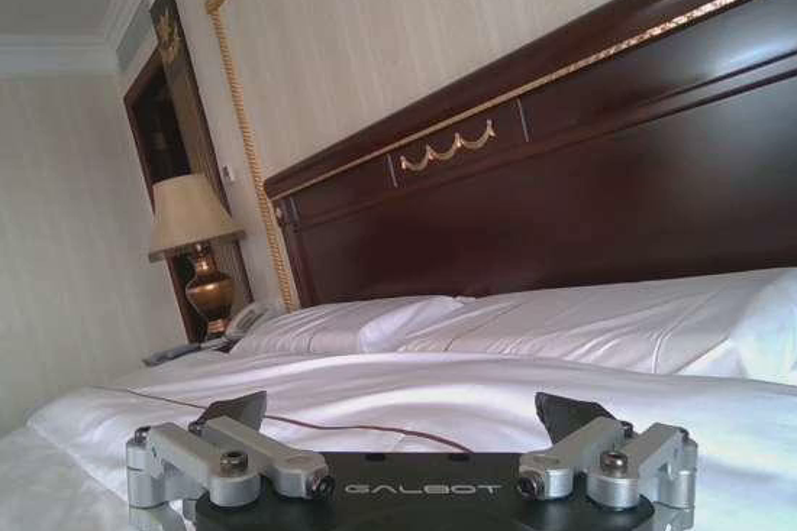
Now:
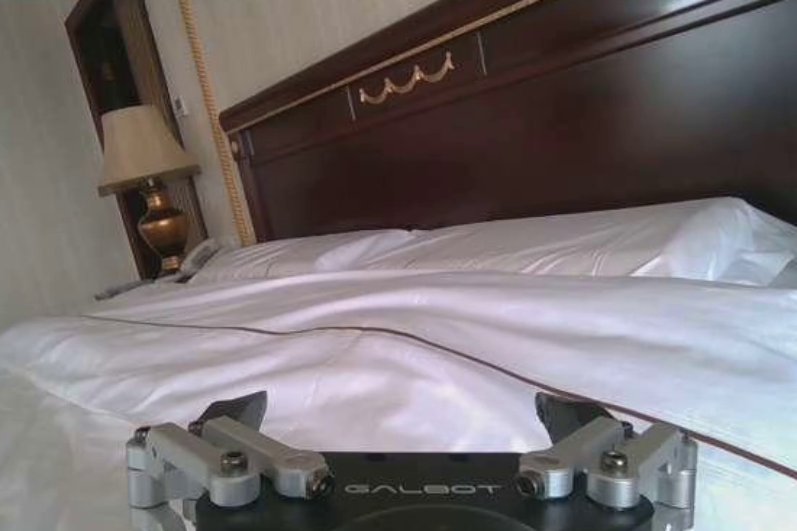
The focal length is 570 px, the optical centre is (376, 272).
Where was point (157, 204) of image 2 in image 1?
[204, 269]
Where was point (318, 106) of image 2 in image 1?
[359, 173]
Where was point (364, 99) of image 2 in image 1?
[405, 166]
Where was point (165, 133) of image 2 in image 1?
[213, 200]
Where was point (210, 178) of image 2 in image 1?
[256, 243]
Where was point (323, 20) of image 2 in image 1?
[364, 91]
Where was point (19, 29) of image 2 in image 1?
[82, 106]
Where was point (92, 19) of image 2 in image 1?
[148, 94]
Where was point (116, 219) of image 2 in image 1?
[166, 283]
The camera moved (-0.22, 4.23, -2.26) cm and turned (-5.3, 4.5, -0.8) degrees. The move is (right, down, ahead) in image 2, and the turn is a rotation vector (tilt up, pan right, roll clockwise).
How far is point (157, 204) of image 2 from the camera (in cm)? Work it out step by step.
Same point in image 1: (204, 269)
Lens distortion: small
Without the rotation = (204, 269) rotated by (5.3, -4.5, 0.8) degrees = (153, 212)
Disparity in y = 212 - 204 = 8 px, too small to triangulate
Depth by eye ≈ 244.4 cm
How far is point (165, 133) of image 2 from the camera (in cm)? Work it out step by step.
Same point in image 1: (213, 200)
Lens distortion: small
Without the rotation = (213, 200) rotated by (5.3, -4.5, 0.8) degrees = (162, 140)
Disparity in y = 140 - 133 = 7 px, too small to triangulate
Depth by eye ≈ 240.9 cm
